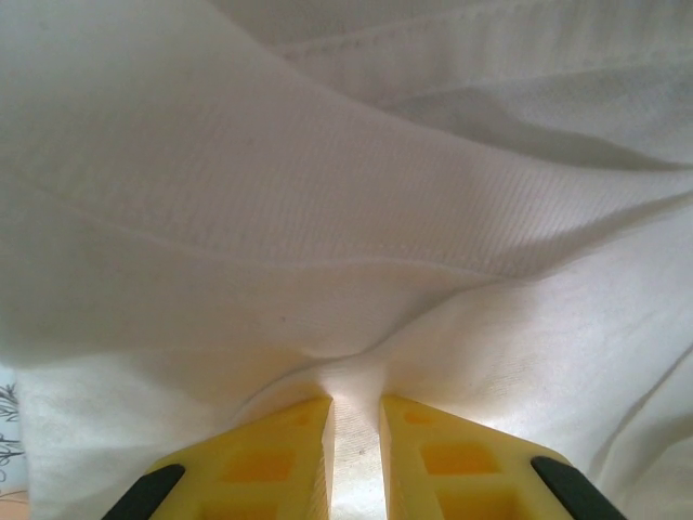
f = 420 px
From the spot at column 471, row 296 to the soft cream t-shirt located at column 326, row 195 it is 4 cm.
Seen from the camera, the spot at column 164, row 498 lies at a depth of 6 cm.
Checking the soft cream t-shirt located at column 326, row 195 against the spot at column 343, row 451, the one with less depth is the soft cream t-shirt located at column 326, row 195.
The spot at column 173, row 439 and the spot at column 164, row 498 sit about 4 cm from each other.
The camera is separated from the spot at column 21, row 469 by 9 cm.
The spot at column 384, row 192 is at a depth of 7 cm.
The depth of the spot at column 471, row 296 is 8 cm.
